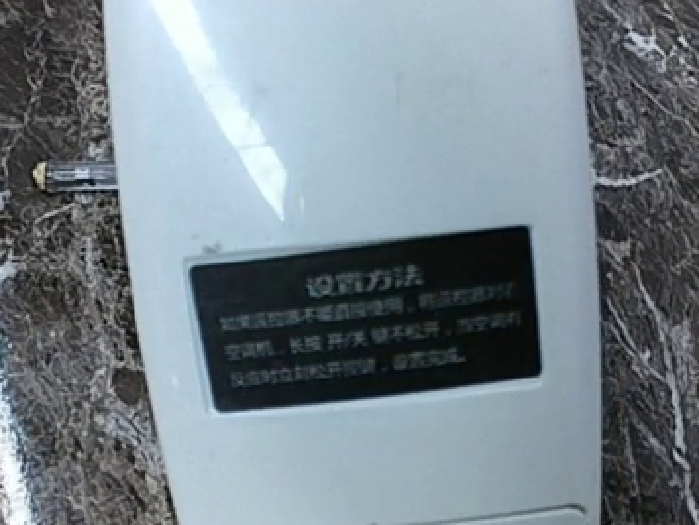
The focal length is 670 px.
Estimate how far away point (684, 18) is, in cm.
41.2
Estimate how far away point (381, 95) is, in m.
0.07
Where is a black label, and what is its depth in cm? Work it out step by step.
Pixel: (401, 317)
Edge pixels: (204, 342), (534, 301)
Span in pixels = √((534 − 204)² + (342 − 301)²) = 333 px
Real span ≈ 3.6 cm
Distance = focal length × real span ÷ span in pixels = 670 × 3.6 ÷ 333 = 7.2 cm
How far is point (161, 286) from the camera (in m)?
0.07
